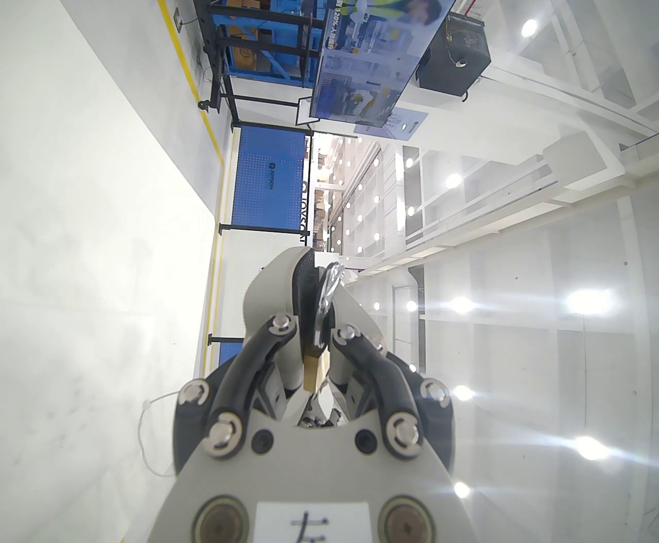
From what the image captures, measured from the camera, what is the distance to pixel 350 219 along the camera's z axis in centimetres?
773.8

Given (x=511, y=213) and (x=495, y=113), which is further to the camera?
(x=511, y=213)

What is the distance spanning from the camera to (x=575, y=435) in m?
3.682

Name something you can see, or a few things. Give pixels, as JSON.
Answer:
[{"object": "silver shackle", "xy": [330, 289]}]

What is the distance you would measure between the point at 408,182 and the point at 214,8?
18.884ft

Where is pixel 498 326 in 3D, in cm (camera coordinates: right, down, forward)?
(360.8, 110.5, 485.3)

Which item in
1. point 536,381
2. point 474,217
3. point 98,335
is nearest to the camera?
point 98,335

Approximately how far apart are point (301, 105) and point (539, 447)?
6.722 m

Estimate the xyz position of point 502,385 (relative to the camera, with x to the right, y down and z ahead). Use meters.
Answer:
(3.638, 2.265, 4.706)

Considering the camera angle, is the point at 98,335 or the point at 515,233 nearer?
the point at 98,335

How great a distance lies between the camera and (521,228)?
4.580 m

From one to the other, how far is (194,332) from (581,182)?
5168mm

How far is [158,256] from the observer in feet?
1.260

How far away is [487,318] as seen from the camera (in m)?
5.016

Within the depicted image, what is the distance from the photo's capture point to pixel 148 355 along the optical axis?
0.380m

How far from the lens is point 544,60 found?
3160mm

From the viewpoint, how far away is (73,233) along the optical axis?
21.9 centimetres

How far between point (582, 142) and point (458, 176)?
93.23 inches
